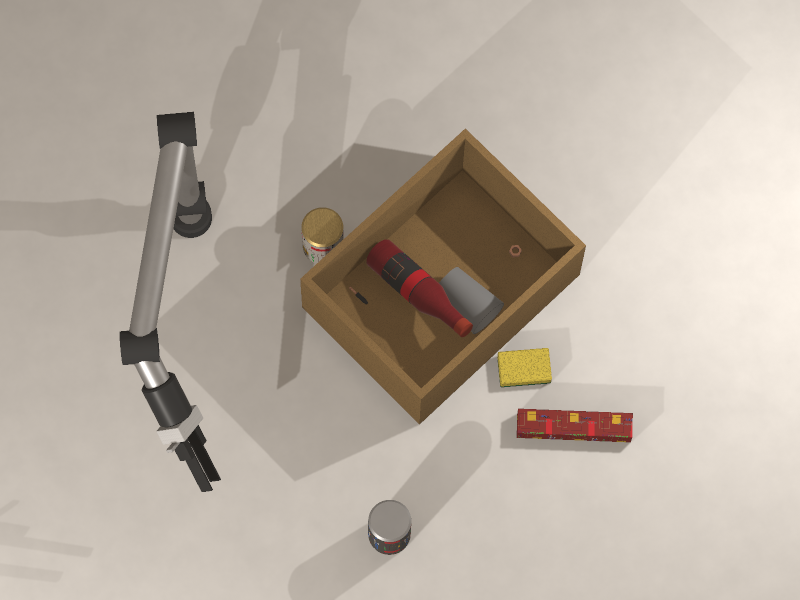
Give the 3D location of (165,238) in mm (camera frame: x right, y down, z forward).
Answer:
(-390, -102, 5216)

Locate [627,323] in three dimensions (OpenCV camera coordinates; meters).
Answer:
(0.405, 0.042, 5.582)

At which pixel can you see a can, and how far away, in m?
(321,233), 5.510 m

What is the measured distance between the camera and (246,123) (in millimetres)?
5686

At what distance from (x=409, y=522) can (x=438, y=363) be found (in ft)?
1.098

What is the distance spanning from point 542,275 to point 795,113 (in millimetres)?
559

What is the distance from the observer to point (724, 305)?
5.594m

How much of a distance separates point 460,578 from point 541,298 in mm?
510

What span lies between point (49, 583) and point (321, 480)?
1.657 ft

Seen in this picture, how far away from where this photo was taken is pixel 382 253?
5546mm

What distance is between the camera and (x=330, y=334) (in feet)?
18.247

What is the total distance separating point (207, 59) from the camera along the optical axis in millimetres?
5722

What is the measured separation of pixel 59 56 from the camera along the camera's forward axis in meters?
5.721

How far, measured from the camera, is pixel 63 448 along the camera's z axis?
18.059ft

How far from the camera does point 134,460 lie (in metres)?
5.499

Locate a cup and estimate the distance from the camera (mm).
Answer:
(471, 299), 5514 mm
